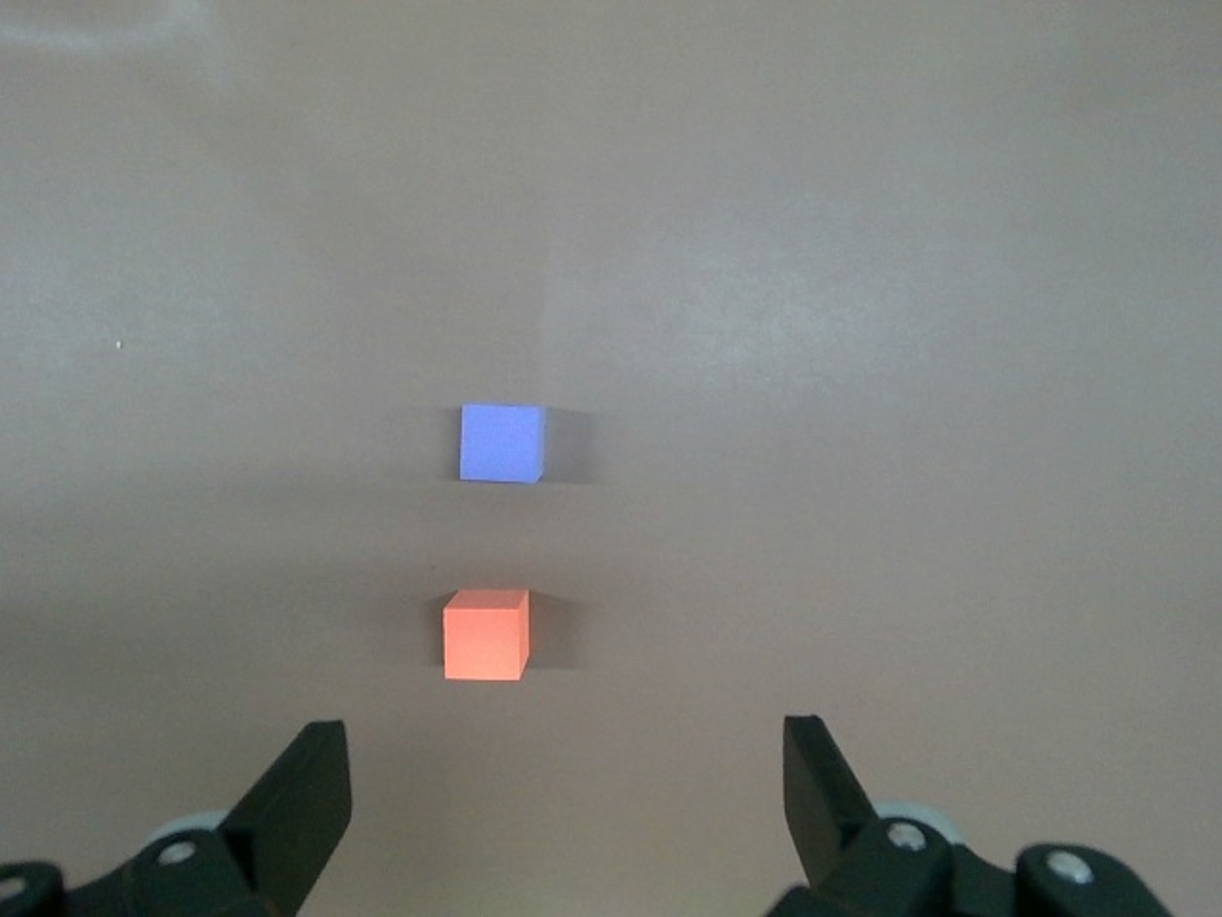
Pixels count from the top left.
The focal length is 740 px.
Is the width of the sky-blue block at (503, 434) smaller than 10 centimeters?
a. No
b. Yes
b.
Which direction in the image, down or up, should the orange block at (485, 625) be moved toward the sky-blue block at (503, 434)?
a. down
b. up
b.
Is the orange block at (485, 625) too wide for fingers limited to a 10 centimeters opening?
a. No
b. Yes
a.
